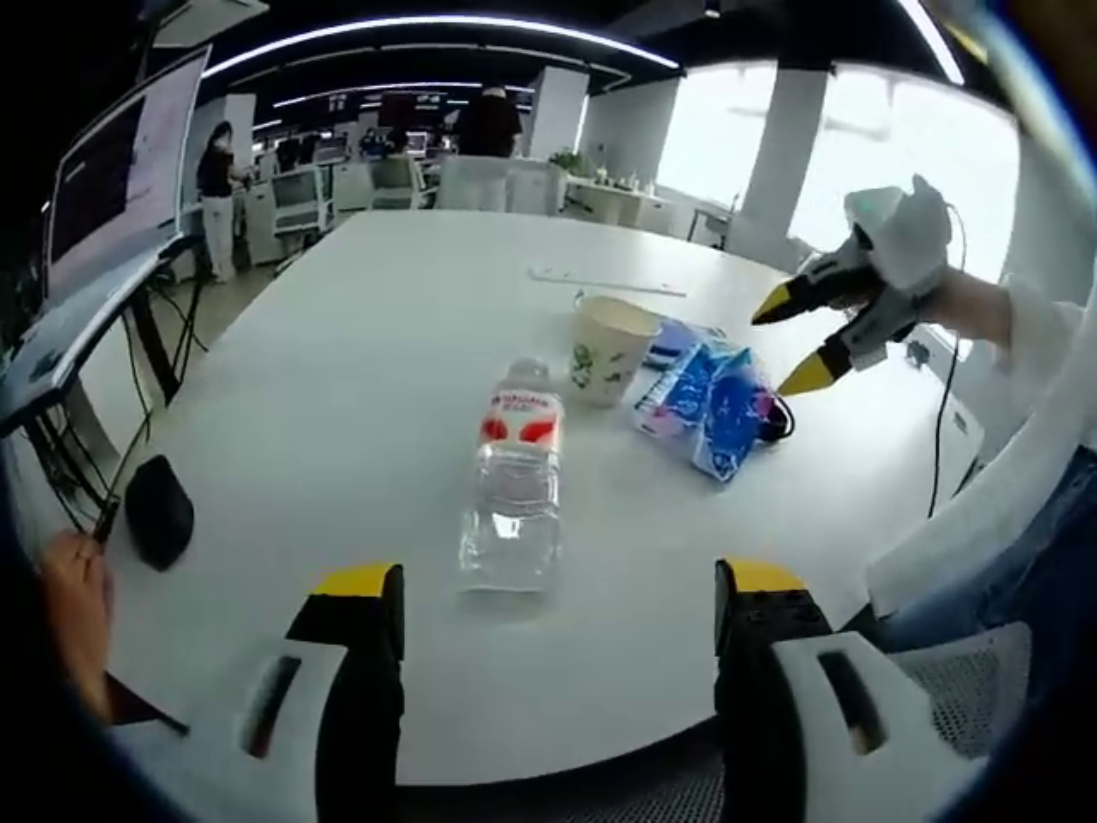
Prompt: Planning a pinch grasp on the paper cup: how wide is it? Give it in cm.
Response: 6.1 cm.

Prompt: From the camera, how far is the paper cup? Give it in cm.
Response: 27.0 cm.

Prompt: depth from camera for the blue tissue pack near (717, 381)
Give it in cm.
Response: 30.8 cm.

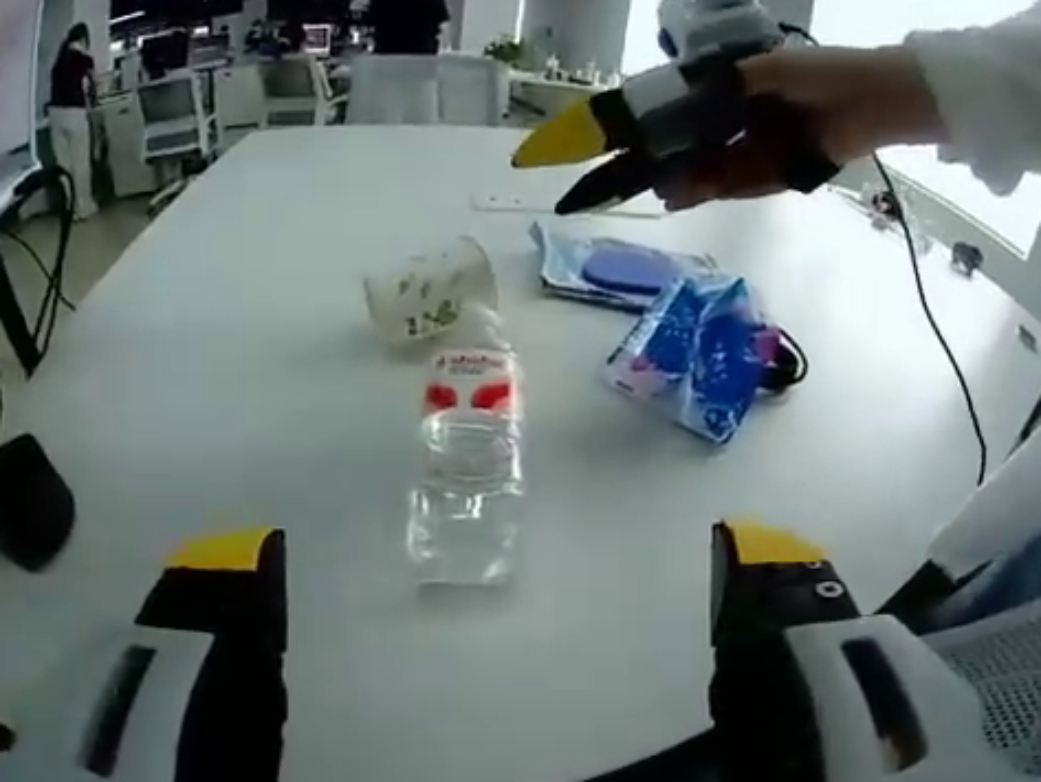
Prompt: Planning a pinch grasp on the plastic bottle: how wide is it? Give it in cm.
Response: 4.6 cm.

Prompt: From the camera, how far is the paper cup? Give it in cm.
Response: 31.2 cm.

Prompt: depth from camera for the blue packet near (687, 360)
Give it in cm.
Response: 29.1 cm.

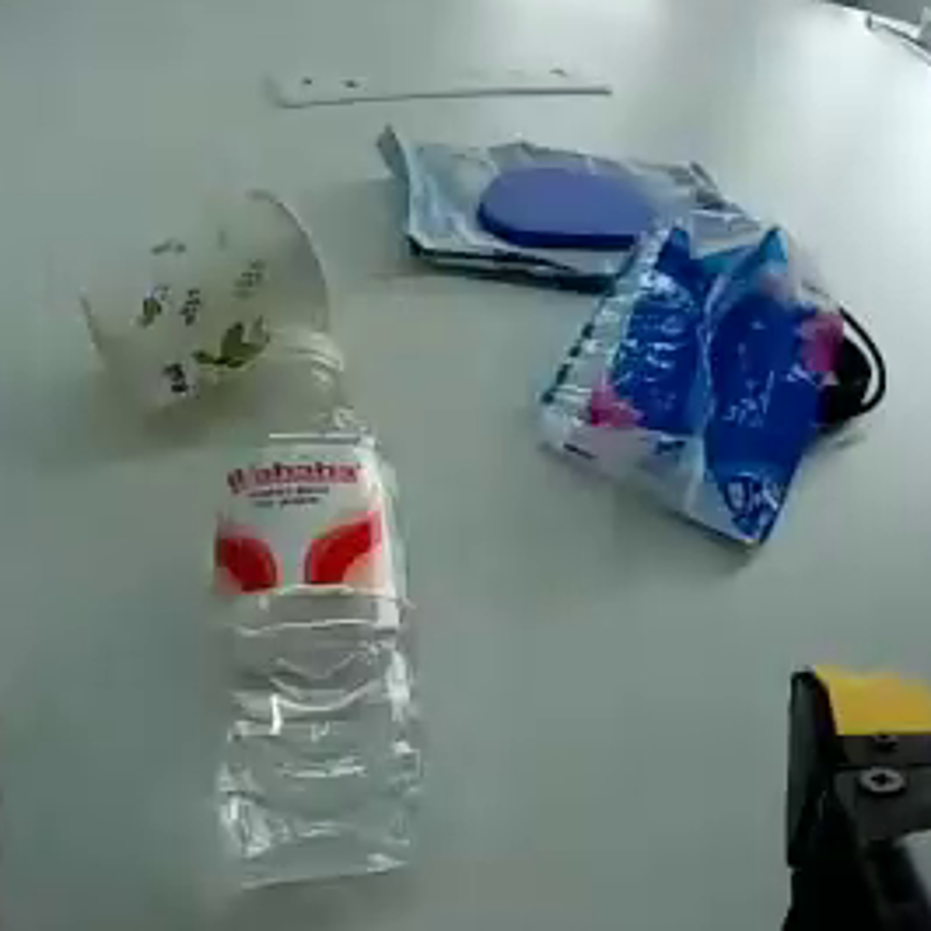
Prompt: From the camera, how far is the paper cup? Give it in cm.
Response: 25.4 cm.

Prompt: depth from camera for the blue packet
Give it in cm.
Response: 26.7 cm.

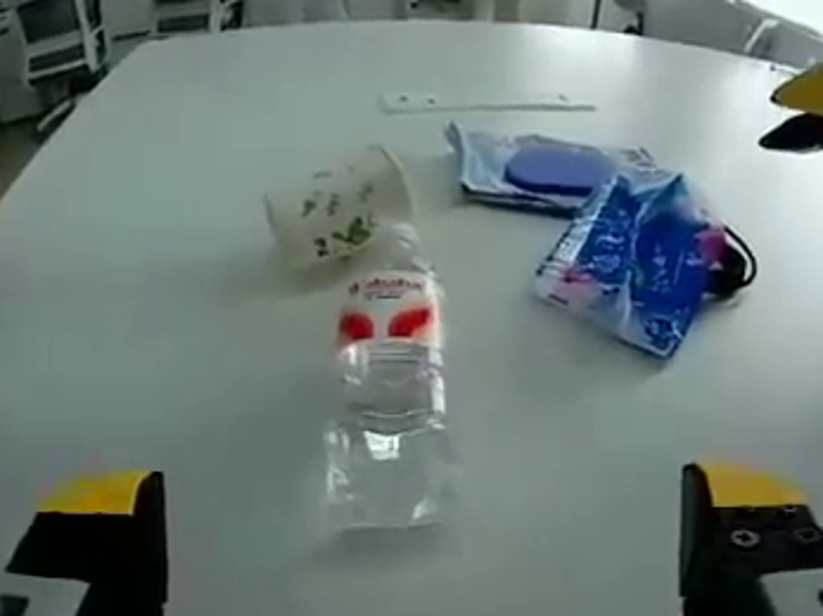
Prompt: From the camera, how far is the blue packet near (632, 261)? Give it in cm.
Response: 28.3 cm.

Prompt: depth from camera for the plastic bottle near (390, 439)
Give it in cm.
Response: 18.8 cm.

